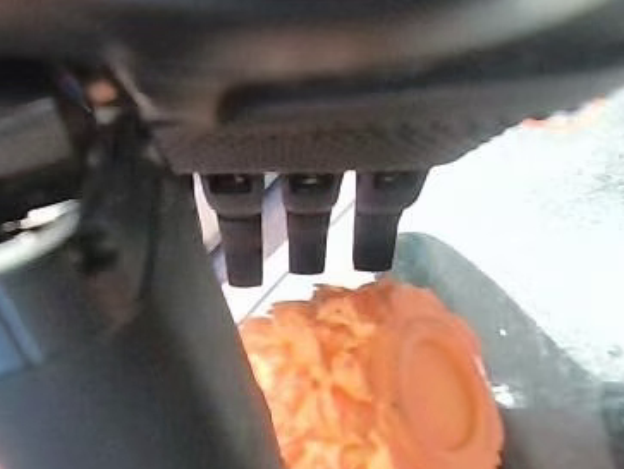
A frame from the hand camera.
d_depth(pixel (461, 323), pixel (150, 420)) (cm) = 10.1
estimated depth of pixel (172, 136) (cm) = 6.0
pixel (568, 222) depth from viewpoint (cm) = 19.4
pixel (526, 423) distance to camera (cm) = 15.8
